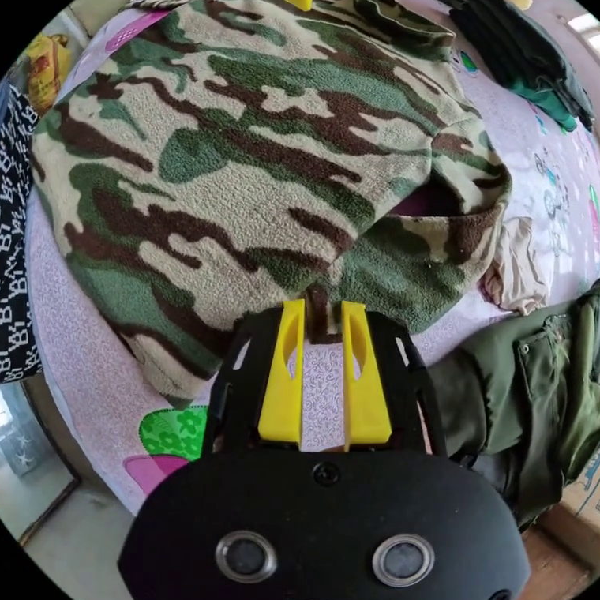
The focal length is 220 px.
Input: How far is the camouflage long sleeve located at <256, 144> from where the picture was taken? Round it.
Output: 7 in.
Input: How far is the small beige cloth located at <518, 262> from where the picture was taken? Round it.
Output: 9 in.
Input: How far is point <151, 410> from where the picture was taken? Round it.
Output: 9 in.
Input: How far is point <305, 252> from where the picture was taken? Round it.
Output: 8 in.
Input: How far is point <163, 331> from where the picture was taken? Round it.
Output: 8 in.
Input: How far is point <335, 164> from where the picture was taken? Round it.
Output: 8 in.
